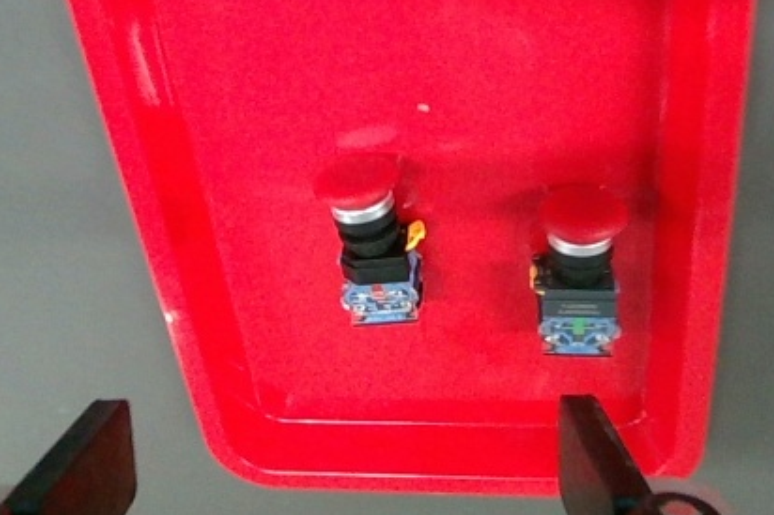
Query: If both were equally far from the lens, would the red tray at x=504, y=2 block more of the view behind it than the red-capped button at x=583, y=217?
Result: Yes
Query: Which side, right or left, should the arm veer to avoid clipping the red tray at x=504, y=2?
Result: Left
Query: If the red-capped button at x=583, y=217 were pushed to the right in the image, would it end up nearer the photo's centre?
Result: No
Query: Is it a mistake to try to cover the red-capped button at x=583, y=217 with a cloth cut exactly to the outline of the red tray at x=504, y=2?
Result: No
